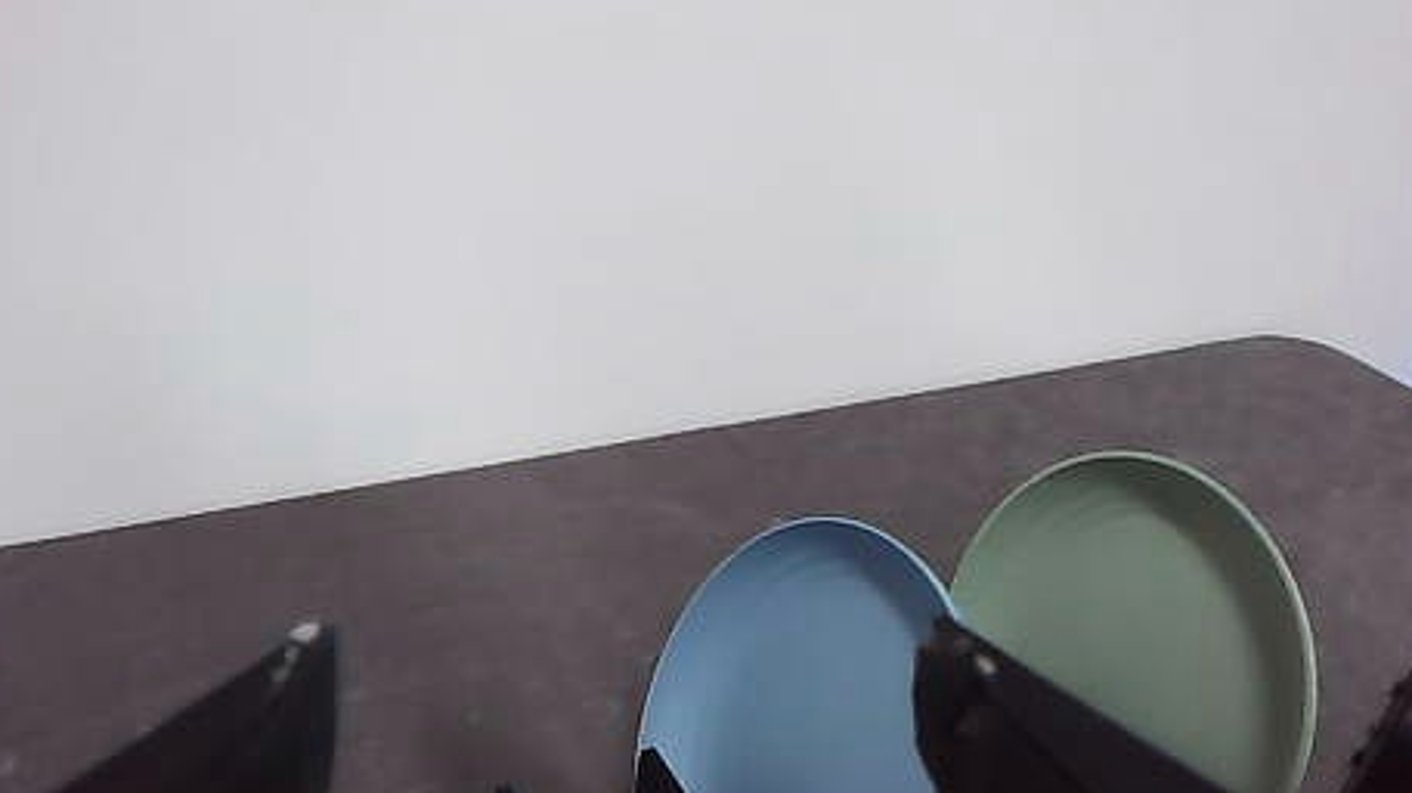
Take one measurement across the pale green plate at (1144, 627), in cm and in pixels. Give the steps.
True size ~ 16.5 cm
Opposite edges: (1005, 502), (1314, 692)
Apparent size = sqrt((1314 - 1005)**2 + (692 - 502)**2) = 363 px
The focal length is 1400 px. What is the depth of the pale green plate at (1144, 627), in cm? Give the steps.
Depth = focal length * true size / apparent size = 1400 * 16.5 / 363 = 63.6 cm
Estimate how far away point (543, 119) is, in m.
0.87
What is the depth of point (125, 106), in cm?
77.6
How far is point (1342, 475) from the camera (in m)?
0.99
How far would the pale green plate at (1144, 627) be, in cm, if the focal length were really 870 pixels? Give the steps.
Depth = focal length * true size / apparent size = 870 * 16.5 / 363 = 39.5 cm
